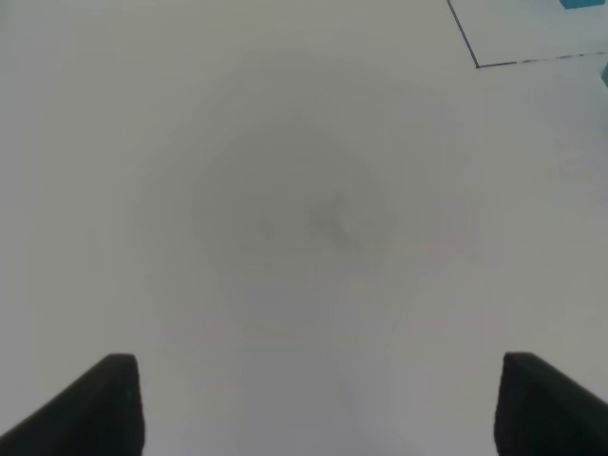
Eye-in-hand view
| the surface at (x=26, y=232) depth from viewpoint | 41.5 centimetres |
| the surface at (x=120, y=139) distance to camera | 46.9 centimetres |
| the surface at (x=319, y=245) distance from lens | 41.5 centimetres |
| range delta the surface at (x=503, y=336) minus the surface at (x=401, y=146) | -9.2 centimetres |
